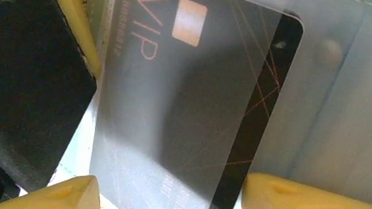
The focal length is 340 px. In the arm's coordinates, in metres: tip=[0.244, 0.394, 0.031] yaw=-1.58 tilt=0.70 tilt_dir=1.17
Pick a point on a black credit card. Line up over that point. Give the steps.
Black credit card: at (182, 104)
Where the gripper would land: (188, 176)
Error right in the picture ≈ -0.001 m
Error up in the picture ≈ 0.023 m
Picture right, in the arm's axes = (cos(yaw), sin(yaw)) = (cos(-1.58), sin(-1.58)) = (-0.009, -1.000)
Picture up, in the arm's axes = (-sin(yaw), cos(yaw)) = (1.000, -0.009)
Move = error right · picture right + error up · picture up = -0.001 · (-0.009, -1.000) + 0.023 · (1.000, -0.009) = (0.023, 0.001) m
Goal = tip + move = (0.244, 0.394) + (0.023, 0.001) = (0.267, 0.395) m
Distance to move = √(0.023² + 0.001²) = 0.023 m
Lined up already (within 0.02 m)? 0.023 ≥ 0.02, so no
